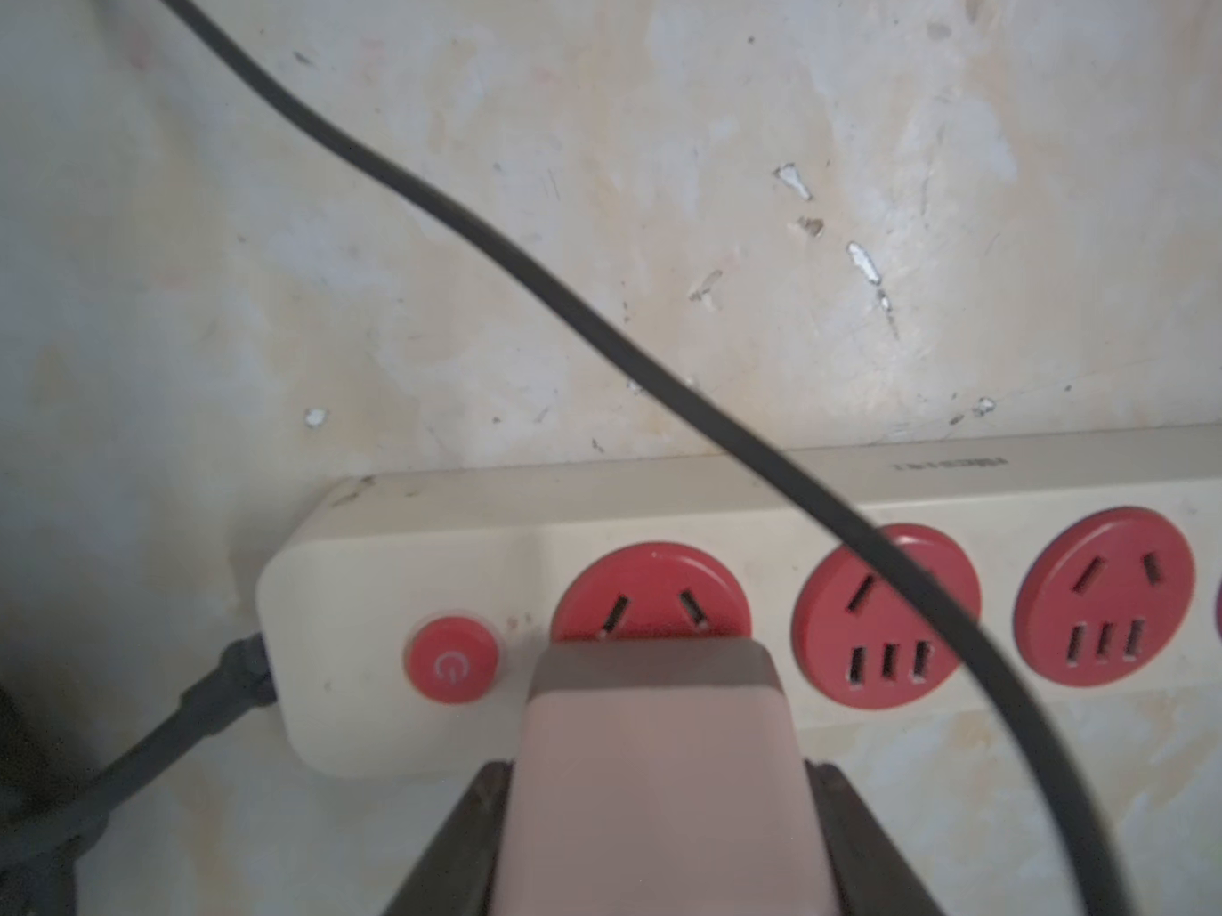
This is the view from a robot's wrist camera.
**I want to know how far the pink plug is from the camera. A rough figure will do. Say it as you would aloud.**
Eighty-five millimetres.

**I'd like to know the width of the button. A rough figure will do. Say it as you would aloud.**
Fifteen millimetres.

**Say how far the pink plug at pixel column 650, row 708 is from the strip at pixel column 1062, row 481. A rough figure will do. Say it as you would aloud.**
Eighty-seven millimetres.

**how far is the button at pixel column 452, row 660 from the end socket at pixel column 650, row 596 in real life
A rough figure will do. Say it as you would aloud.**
Thirty-four millimetres.

